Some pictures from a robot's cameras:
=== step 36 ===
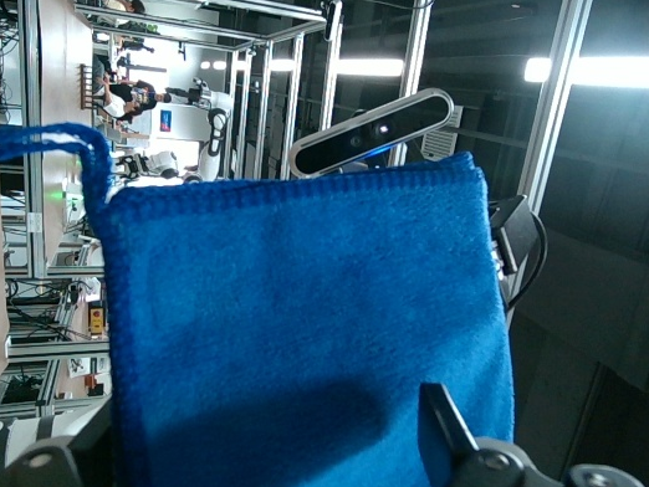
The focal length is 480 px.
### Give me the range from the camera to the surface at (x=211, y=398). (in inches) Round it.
5 in

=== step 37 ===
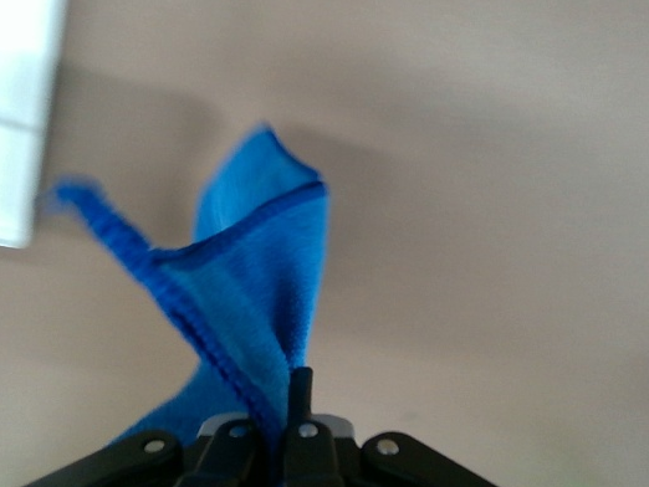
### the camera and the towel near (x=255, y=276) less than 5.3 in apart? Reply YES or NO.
NO

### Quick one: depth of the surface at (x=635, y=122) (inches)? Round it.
19 in

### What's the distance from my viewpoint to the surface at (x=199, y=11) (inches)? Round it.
14 in

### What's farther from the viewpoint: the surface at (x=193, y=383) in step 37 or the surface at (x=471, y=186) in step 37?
the surface at (x=471, y=186) in step 37

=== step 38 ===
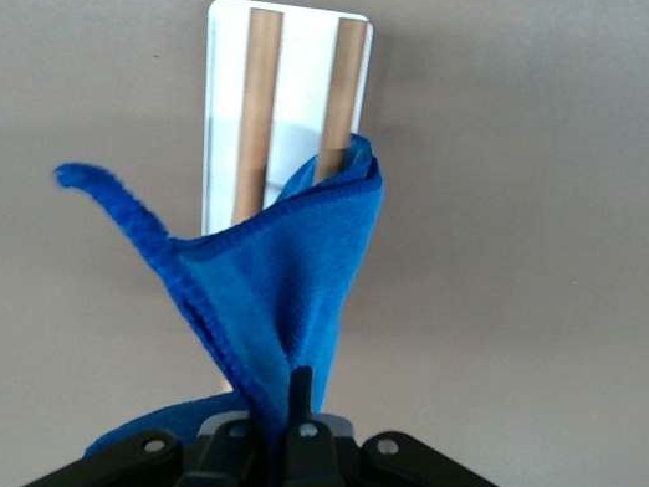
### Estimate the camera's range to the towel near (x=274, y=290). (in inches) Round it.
6 in

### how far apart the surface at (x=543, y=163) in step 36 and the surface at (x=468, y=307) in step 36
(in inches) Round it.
37 in

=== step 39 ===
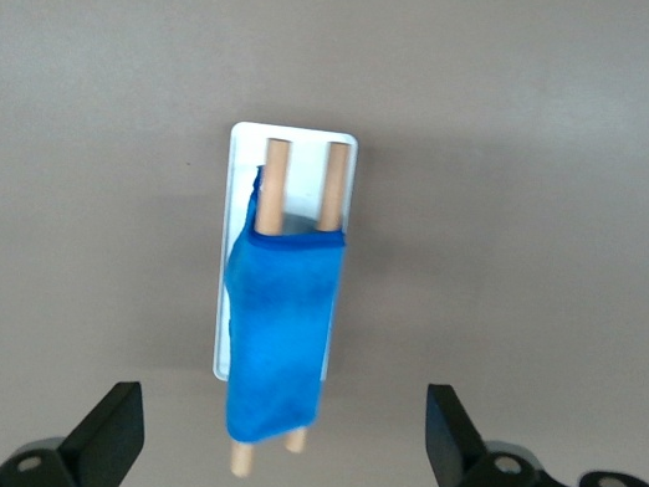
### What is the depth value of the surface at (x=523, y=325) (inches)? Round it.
19 in

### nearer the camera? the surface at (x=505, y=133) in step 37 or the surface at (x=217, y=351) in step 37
the surface at (x=217, y=351) in step 37

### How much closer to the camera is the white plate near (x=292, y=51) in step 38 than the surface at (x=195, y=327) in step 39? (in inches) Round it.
5 in

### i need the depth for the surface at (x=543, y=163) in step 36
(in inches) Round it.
39 in

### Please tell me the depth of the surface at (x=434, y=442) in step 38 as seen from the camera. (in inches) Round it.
20 in

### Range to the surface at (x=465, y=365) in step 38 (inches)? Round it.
18 in

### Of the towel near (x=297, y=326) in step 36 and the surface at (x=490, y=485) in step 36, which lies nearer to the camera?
the surface at (x=490, y=485) in step 36

